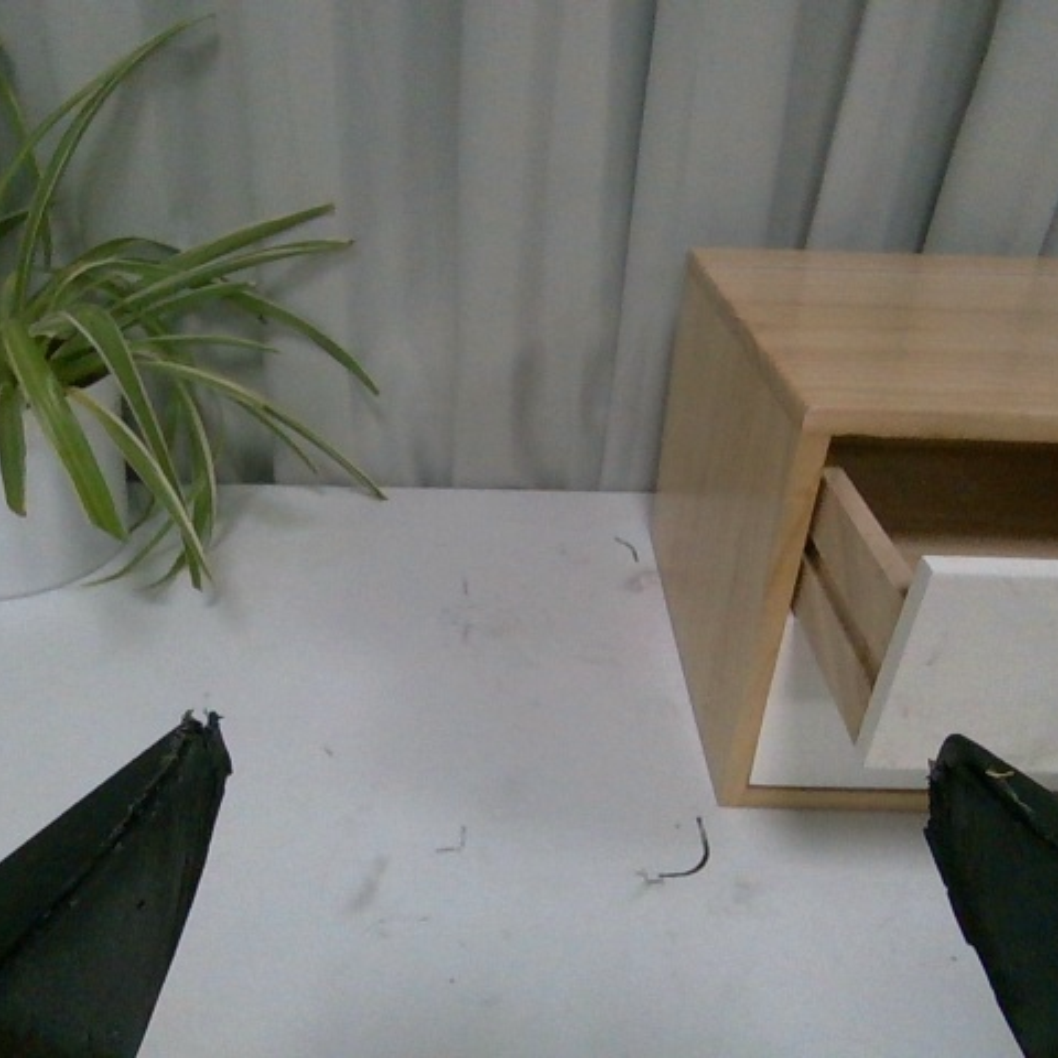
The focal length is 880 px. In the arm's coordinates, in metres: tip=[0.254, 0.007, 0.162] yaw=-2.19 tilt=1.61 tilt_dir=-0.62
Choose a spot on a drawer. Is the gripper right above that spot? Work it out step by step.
Drawer: pixel (977, 574)
Going straight down, the gripper lands: below the image
Error right in the image ≈ 0.131 m
Error up in the image ≈ 0.131 m
Image right, in the arm's axes = (cos(yaw), sin(yaw)) = (cos(-2.19), sin(-2.19)) = (-0.580, -0.814)
Image up, in the arm's axes = (-sin(yaw), cos(yaw)) = (0.814, -0.580)
Move = error right × image right + error up × image up = 0.131 × (-0.580, -0.814) + 0.131 × (0.814, -0.580) = (0.031, -0.183) m
Goal = tip + move = (0.254, 0.007) + (0.031, -0.183) = (0.285, -0.176) m
Length of the move = √(0.031² + (-0.183)²) = 0.186 m
Lined up (within 0.02 m)? 0.186 ≥ 0.02, so no
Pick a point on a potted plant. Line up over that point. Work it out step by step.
Potted plant: pixel (100, 331)
Going straight down, the gripper lands: below the image
Error right in the image ≈ -0.209 m
Error up in the image ≈ 0.381 m
Image right, in the arm's axes = (cos(yaw), sin(yaw)) = (cos(-2.19), sin(-2.19)) = (-0.580, -0.814)
Image up, in the arm's axes = (-sin(yaw), cos(yaw)) = (0.814, -0.580)
Move = error right × image right + error up × image up = -0.209 × (-0.580, -0.814) + 0.381 × (0.814, -0.580) = (0.431, -0.051) m
Goal = tip + move = (0.254, 0.007) + (0.431, -0.051) = (0.685, -0.044) m
Length of the move = √(0.431² + (-0.051)²) = 0.434 m
Lined up to begin with (within 0.02 m)? 0.434 ≥ 0.02, so no
